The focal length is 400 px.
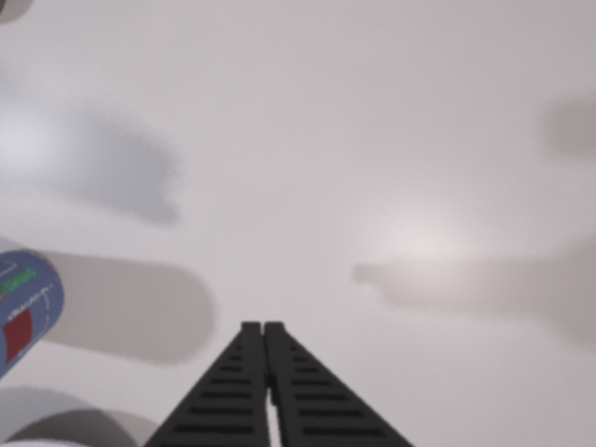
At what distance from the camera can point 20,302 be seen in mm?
174

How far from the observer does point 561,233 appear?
0.844 feet

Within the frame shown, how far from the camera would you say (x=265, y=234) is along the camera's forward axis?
0.758 ft

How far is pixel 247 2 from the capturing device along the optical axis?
0.202 metres

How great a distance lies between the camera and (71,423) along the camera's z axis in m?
0.237

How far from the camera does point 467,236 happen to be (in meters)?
0.249

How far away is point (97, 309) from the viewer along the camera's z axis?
22.5 centimetres

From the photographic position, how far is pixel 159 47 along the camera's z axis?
200 millimetres

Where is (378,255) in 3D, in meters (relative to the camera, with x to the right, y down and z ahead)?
(0.043, 0.017, 0.244)

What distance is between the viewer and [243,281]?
0.770 feet
